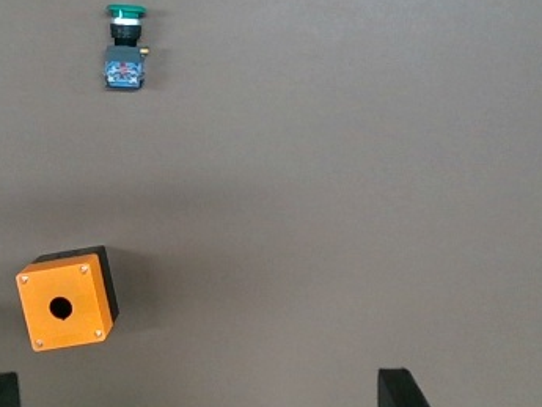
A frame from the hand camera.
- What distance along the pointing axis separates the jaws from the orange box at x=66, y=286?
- I'd say 40 cm.
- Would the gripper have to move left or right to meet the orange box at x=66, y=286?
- Hmm, left.
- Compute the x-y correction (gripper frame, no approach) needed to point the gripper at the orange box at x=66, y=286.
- It's 15 cm left and 11 cm down.
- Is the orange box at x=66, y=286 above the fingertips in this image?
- Yes.
